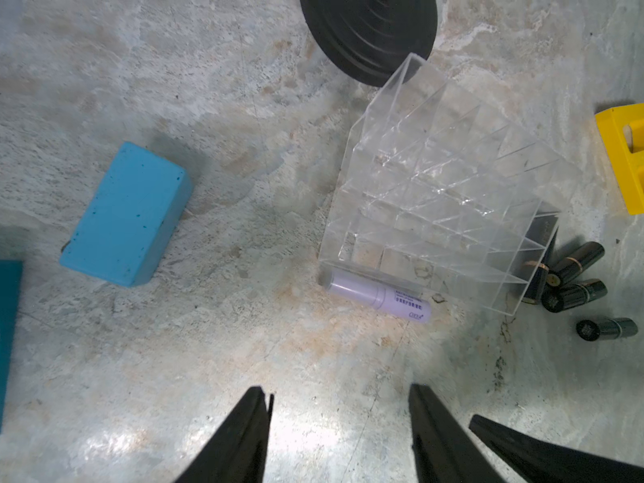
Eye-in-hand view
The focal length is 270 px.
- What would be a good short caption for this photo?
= Gripper above a clear organizer and cosmetics
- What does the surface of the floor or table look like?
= mottled grey with brownish patches
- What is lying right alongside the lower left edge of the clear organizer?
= a pale purple tube
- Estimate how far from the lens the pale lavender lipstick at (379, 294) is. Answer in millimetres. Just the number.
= 179
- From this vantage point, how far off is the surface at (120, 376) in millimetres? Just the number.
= 147
